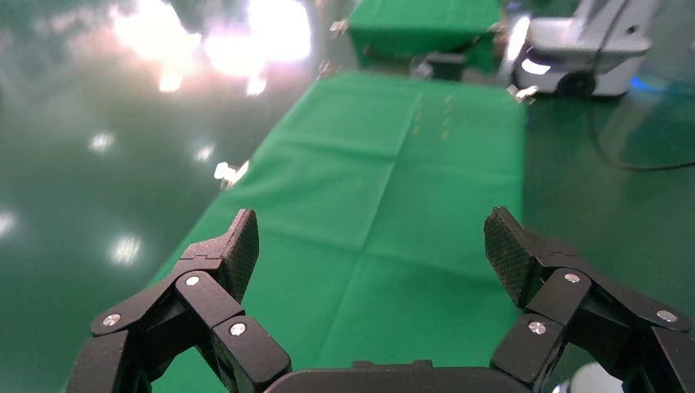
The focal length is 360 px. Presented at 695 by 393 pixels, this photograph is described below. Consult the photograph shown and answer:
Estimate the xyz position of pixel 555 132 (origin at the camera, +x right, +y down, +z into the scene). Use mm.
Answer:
(1092, -363, 1870)

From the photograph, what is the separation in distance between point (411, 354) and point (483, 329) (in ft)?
0.401

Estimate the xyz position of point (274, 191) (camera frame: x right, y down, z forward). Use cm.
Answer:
(-15.1, -2.0, 73.7)

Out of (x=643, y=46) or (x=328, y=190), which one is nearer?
(x=328, y=190)

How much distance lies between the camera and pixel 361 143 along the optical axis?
842 mm

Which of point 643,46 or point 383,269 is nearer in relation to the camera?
point 383,269

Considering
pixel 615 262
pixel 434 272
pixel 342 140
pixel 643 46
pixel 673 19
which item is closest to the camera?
pixel 434 272

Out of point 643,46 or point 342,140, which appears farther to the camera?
point 643,46

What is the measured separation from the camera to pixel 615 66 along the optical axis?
1932 mm

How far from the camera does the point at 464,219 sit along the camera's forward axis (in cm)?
68.2

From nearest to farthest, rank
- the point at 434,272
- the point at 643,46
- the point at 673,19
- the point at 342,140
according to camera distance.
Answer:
the point at 434,272 < the point at 342,140 < the point at 643,46 < the point at 673,19

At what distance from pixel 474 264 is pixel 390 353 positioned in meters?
0.216

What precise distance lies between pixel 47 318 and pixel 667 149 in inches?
95.06

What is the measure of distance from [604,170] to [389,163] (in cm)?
139.9

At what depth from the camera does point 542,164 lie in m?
1.694

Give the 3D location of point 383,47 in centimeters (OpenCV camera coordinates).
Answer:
(14.3, -61.8, 142.6)

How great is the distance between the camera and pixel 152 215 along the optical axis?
0.833 meters

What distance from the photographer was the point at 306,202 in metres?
0.716

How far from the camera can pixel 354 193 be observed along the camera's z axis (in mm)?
733

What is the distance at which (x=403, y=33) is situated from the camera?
1.369 meters

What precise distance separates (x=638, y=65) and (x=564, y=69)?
1.200ft

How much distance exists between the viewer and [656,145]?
1765mm

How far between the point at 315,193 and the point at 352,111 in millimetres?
306
